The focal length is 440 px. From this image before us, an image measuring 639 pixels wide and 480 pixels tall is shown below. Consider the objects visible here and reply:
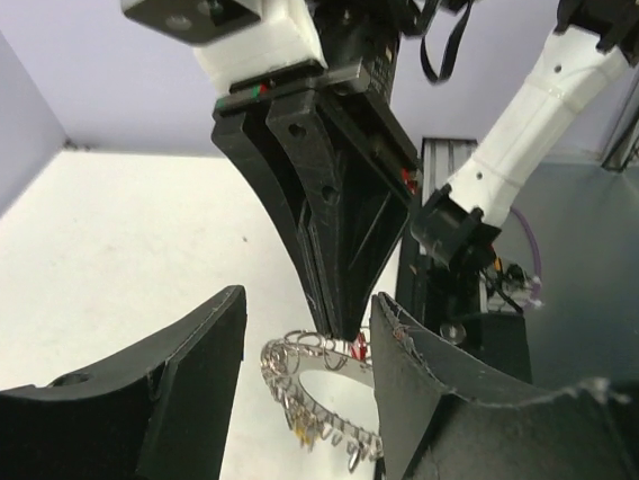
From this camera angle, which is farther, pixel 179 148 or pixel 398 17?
pixel 179 148

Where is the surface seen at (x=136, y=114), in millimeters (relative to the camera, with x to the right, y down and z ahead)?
(-360, -247, 872)

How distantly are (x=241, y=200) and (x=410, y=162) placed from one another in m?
0.54

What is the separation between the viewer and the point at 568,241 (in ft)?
2.04

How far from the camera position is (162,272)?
662 mm

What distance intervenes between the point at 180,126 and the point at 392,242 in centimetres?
74.3

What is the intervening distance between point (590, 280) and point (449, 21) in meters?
0.41

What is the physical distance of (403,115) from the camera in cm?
76.9

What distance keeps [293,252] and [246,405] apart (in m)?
0.35

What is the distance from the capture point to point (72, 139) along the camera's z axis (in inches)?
37.56

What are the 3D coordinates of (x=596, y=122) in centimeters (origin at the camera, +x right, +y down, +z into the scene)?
(43.2, -18.3, 68.4)

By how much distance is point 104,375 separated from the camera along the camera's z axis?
0.245 ft

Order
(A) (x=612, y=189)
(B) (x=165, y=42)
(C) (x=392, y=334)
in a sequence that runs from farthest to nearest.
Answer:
1. (B) (x=165, y=42)
2. (A) (x=612, y=189)
3. (C) (x=392, y=334)

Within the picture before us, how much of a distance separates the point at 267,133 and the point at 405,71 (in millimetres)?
571

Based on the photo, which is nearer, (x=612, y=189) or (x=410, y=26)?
(x=410, y=26)

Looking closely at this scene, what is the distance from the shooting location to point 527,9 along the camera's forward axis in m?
0.61

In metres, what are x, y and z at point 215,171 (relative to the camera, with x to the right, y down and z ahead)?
(-0.188, -0.123, 0.804)

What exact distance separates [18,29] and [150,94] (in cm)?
24.0

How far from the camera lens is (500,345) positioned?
530 millimetres

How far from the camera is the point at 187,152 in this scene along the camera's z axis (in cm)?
91.3

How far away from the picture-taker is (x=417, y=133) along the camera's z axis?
79.2 cm

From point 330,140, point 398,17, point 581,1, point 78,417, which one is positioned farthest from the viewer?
point 581,1
